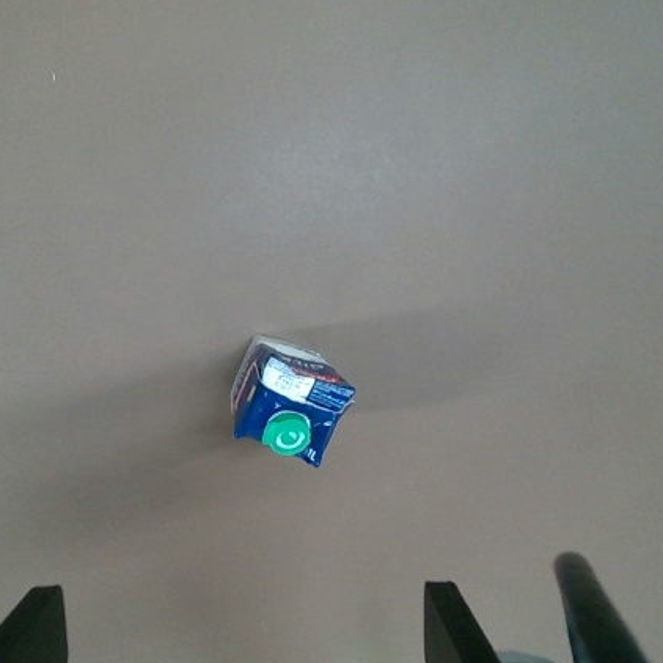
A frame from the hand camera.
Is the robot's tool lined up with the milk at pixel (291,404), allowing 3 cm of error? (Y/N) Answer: Y
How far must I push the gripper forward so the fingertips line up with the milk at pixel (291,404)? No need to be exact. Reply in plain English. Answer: Measured along the approach axis, the fingertips are short of the milk at pixel (291,404) by 0.27 m.
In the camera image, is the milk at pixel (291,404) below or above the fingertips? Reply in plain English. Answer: In the camera image, the milk at pixel (291,404) is above the fingertips.
